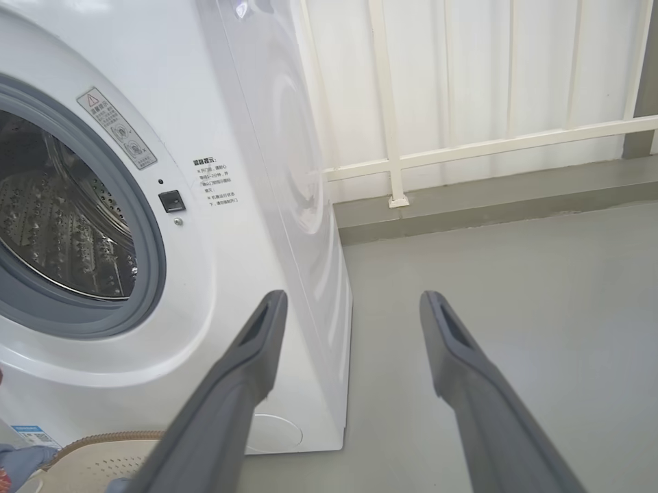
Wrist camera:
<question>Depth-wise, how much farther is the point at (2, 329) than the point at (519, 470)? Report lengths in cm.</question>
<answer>With the point at (519, 470) set to zero depth, the point at (2, 329) sits at 42.6 centimetres.</answer>
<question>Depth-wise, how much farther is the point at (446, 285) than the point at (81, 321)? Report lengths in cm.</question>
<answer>With the point at (81, 321) set to zero depth, the point at (446, 285) sits at 36.6 centimetres.</answer>
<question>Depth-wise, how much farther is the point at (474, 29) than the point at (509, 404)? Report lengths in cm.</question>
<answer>With the point at (509, 404) set to zero depth, the point at (474, 29) sits at 84.2 centimetres.</answer>
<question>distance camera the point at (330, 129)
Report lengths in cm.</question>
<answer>The point at (330, 129) has a depth from the camera of 106.4 centimetres.</answer>
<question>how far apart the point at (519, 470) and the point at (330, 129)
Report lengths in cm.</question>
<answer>A string stretched from the point at (519, 470) to the point at (330, 129) would measure 109.1 centimetres.</answer>
